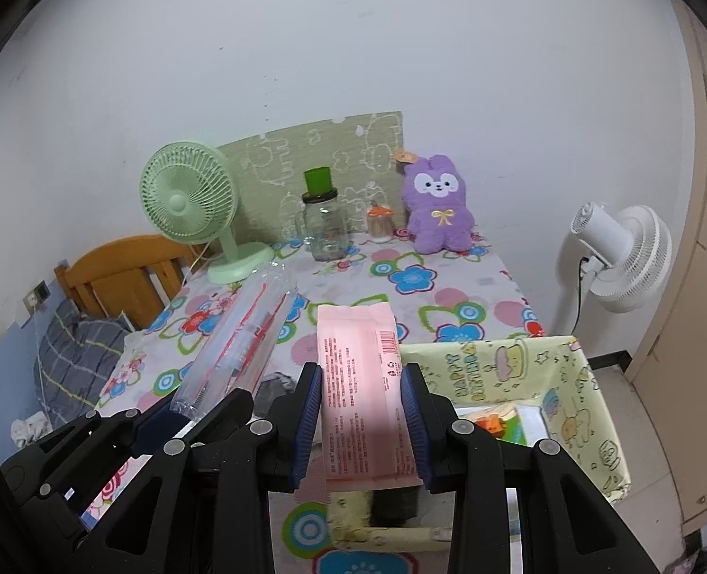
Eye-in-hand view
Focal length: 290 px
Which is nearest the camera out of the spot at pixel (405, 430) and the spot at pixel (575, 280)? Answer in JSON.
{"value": "spot at pixel (405, 430)"}

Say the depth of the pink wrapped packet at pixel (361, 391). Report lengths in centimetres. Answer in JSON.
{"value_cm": 11.7}

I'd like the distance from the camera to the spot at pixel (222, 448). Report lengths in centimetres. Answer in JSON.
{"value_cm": 6.5}

